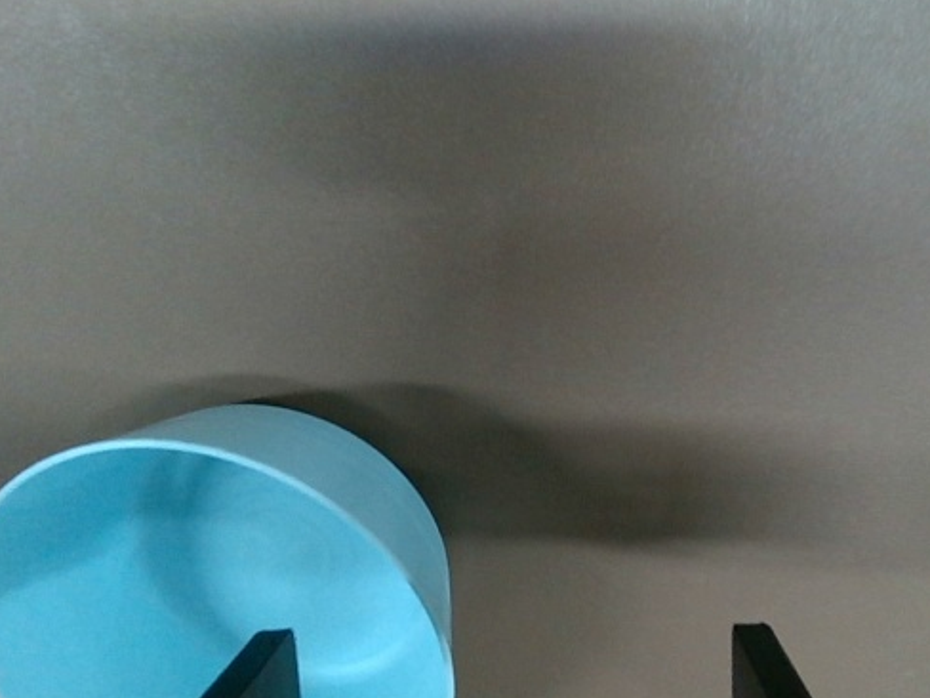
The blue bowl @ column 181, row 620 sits 4.8 inches from the gripper's fingertips.
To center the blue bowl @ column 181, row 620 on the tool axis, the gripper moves 4.1 inches to the left and 0.9 inches down.
